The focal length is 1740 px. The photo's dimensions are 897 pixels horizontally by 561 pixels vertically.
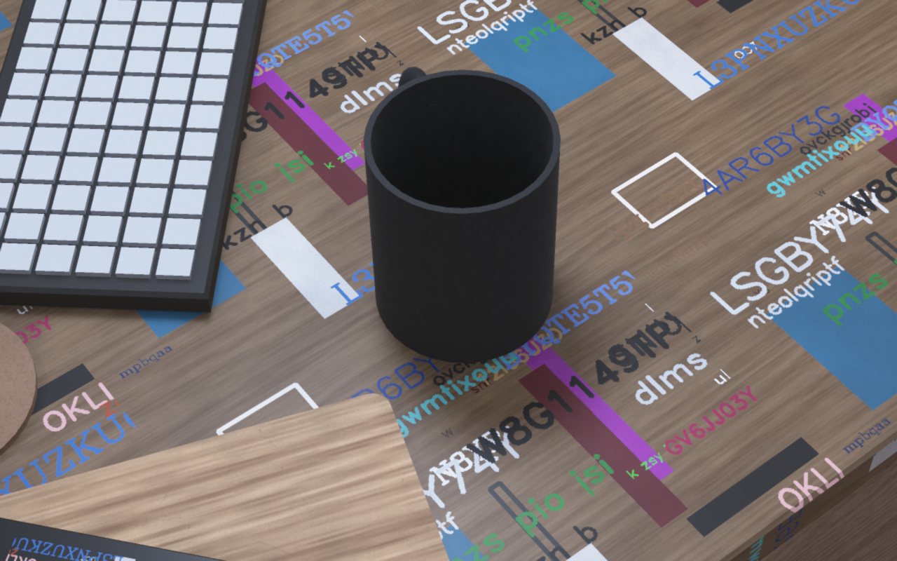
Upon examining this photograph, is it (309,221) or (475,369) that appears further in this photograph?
(309,221)

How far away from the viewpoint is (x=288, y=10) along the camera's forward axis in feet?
3.124

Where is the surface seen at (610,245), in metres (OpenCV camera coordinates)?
(0.079, -0.017, 0.844)

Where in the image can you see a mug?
(467, 254)

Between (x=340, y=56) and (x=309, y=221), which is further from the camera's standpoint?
(x=340, y=56)

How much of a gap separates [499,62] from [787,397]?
0.826ft

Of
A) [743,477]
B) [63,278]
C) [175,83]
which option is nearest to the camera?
[743,477]

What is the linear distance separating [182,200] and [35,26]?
152 mm

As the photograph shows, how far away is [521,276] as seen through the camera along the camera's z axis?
76.6 centimetres

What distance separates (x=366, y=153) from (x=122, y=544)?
0.191 meters

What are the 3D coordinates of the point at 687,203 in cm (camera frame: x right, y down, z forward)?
(11.8, -3.8, 86.0)

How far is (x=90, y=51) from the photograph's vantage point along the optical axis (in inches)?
35.99

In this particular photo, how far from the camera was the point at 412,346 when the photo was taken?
804 millimetres

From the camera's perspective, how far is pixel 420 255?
0.748m

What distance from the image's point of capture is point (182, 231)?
2.727 ft

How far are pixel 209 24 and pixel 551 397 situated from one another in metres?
0.288

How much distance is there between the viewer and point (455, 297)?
2.506 ft

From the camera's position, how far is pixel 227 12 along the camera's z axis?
3.040ft
